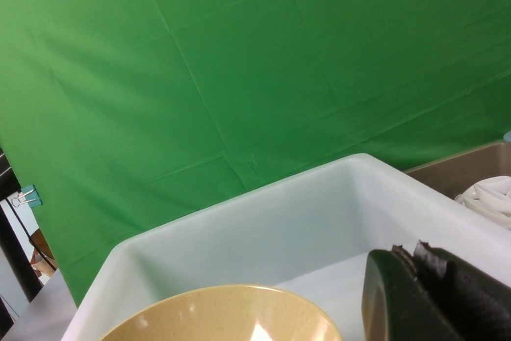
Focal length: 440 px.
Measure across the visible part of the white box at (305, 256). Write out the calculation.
Physical size ≈ 44.4 cm
Edge pixels: (85, 297), (492, 223)
Apparent size = √((492 - 85)² + (297 - 223)²) = 414 px
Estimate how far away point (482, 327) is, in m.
0.086
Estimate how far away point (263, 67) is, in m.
0.669
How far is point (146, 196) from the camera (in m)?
0.703
